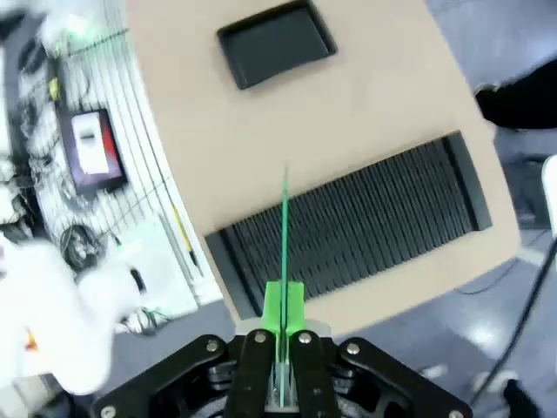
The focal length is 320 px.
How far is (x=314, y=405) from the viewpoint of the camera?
0.238ft

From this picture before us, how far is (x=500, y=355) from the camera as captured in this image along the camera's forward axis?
1368 mm

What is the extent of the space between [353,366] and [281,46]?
1.872ft

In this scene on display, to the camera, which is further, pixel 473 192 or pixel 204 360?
pixel 473 192

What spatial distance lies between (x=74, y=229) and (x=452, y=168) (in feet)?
3.02

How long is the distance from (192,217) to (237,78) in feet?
0.88

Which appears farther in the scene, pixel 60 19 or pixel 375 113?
pixel 60 19

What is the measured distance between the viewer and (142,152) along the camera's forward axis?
72.0 centimetres

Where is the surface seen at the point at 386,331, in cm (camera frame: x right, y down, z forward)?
(55.7, 57.4, 145.4)

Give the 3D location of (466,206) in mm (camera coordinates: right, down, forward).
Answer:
(337, -21, 484)

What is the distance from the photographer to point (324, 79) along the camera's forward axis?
1.715 ft

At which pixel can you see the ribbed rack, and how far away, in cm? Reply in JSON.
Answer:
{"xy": [365, 226], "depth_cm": 51.6}

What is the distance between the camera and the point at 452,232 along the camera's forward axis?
0.49 metres

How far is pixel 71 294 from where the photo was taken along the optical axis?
0.44 metres

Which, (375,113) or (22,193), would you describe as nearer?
(375,113)

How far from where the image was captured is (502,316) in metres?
1.35

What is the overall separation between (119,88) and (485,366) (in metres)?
2.14

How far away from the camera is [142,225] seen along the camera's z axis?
72.9cm
